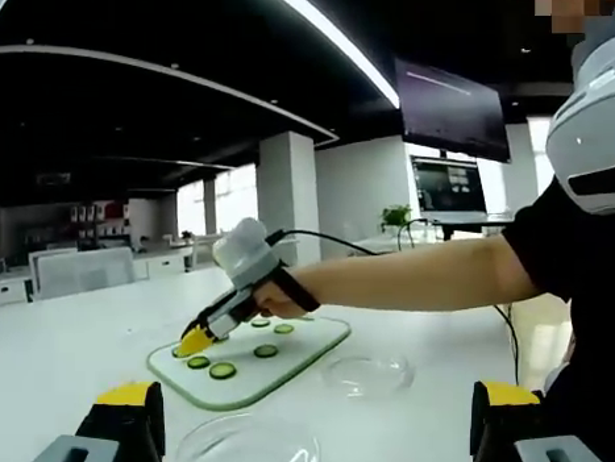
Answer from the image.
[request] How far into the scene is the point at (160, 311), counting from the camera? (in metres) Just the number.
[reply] 0.566
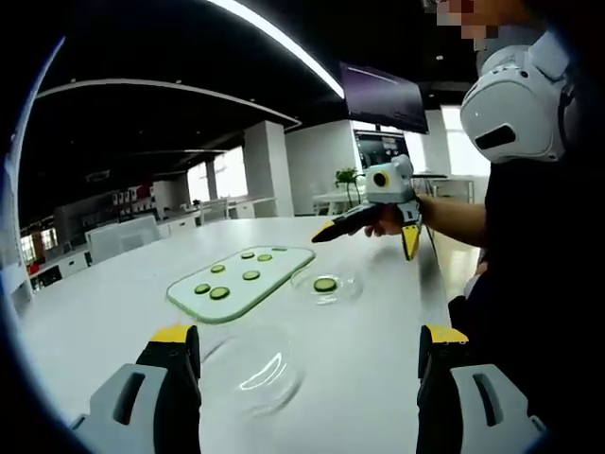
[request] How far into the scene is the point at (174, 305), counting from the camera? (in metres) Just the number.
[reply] 0.253
